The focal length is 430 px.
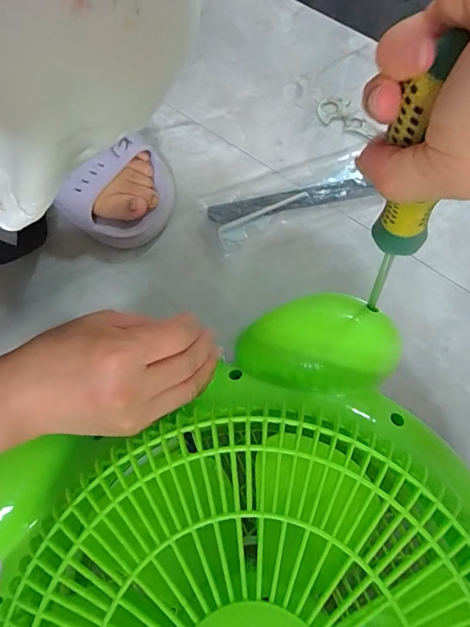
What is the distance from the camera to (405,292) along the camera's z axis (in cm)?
41.2

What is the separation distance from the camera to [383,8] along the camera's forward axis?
512 mm

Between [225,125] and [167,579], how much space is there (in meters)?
0.432

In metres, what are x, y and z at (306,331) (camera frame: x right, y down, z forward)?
(0.049, 0.013, 0.296)

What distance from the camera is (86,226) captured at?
42.4cm

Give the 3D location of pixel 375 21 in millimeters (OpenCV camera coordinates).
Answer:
(166, -344, 508)

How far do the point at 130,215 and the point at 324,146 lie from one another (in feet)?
0.722

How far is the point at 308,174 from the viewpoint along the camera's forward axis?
0.443m

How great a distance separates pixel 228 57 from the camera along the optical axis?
0.502m

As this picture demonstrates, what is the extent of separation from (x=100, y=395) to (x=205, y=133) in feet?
1.159

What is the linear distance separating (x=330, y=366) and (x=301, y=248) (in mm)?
171

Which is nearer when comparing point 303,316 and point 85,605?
point 85,605

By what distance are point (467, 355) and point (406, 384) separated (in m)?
0.064

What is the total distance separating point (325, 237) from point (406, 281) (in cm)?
8.8

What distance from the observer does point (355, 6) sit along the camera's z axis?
0.521 m

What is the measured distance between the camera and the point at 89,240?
0.438 meters

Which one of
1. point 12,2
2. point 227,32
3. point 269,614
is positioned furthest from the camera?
point 227,32

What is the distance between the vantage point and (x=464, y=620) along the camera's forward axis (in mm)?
195

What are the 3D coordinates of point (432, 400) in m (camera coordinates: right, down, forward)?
(0.174, 0.077, 0.381)

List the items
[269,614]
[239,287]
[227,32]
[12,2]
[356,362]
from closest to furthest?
[12,2] < [269,614] < [356,362] < [239,287] < [227,32]

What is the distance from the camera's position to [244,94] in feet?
1.600

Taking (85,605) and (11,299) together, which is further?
(11,299)

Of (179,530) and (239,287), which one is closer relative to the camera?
(179,530)
